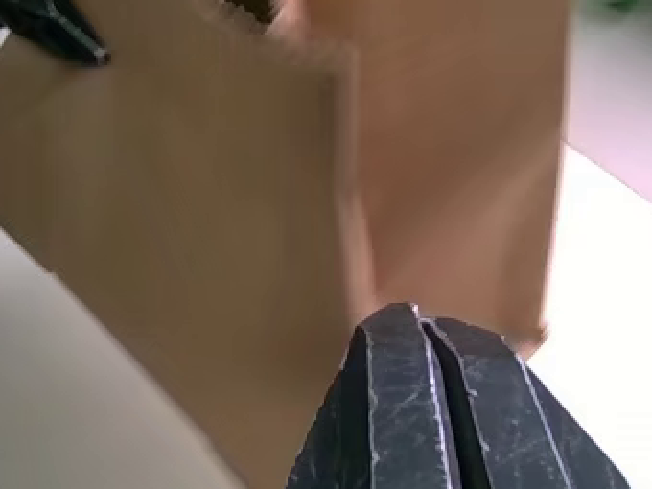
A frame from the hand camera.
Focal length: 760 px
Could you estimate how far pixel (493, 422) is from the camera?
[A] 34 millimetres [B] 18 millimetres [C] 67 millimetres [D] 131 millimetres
[C] 67 millimetres
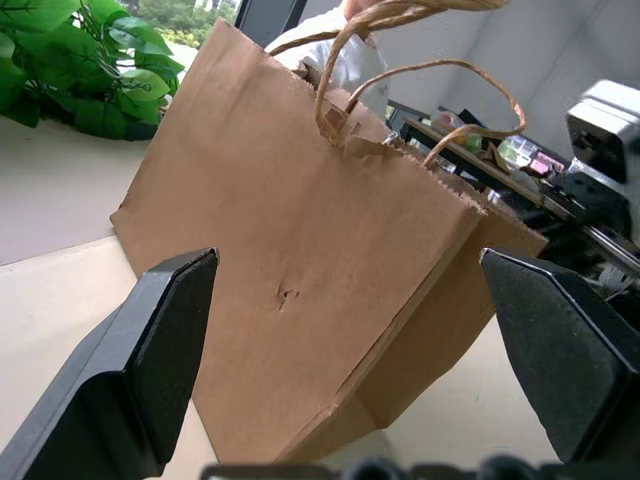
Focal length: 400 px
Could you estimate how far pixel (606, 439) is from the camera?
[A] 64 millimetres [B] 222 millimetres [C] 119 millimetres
[A] 64 millimetres
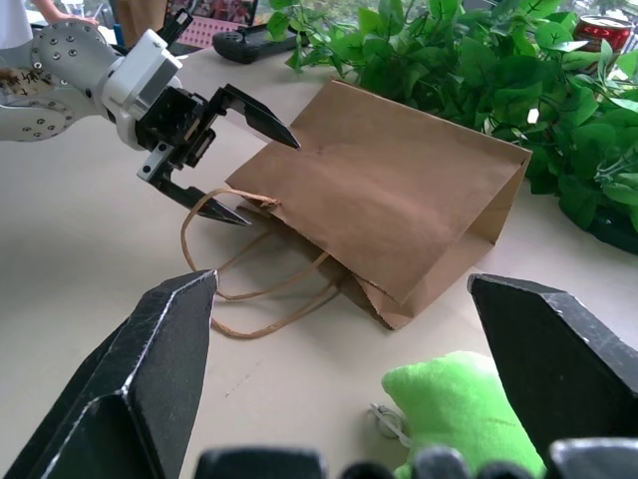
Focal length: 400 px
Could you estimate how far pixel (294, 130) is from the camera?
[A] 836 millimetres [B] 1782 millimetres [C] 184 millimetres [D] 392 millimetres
[D] 392 millimetres
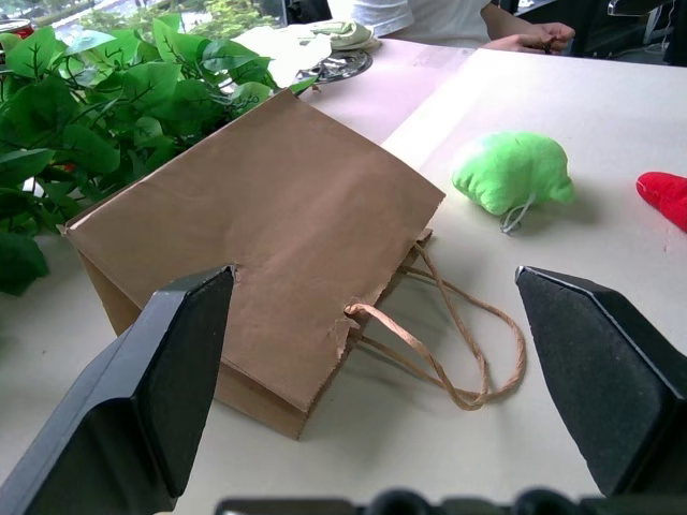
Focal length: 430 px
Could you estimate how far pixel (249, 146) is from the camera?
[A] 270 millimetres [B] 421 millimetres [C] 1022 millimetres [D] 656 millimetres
[A] 270 millimetres
